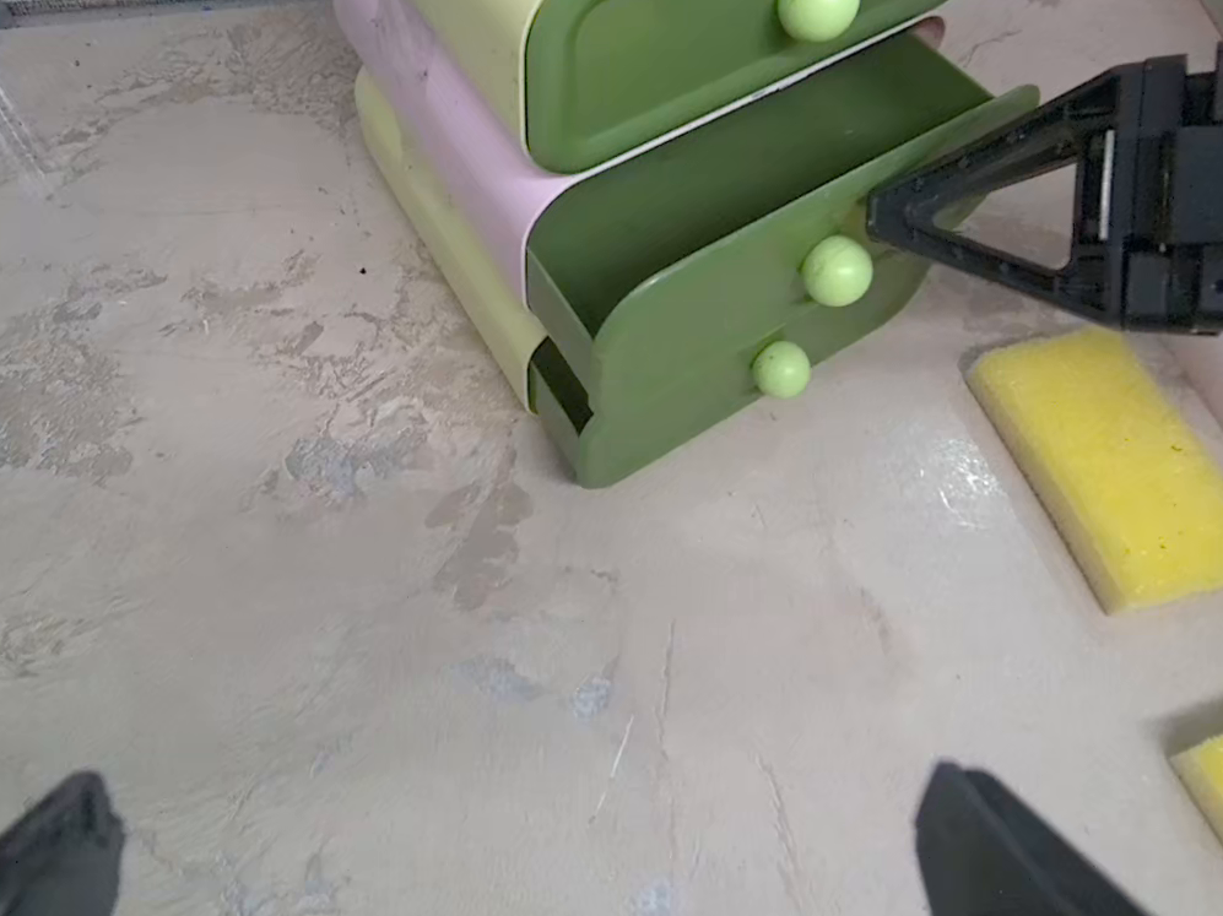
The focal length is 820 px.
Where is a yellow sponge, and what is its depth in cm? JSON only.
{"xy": [1154, 520], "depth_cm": 33.9}
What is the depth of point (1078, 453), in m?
0.357
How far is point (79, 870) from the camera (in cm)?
8.3
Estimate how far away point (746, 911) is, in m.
0.289
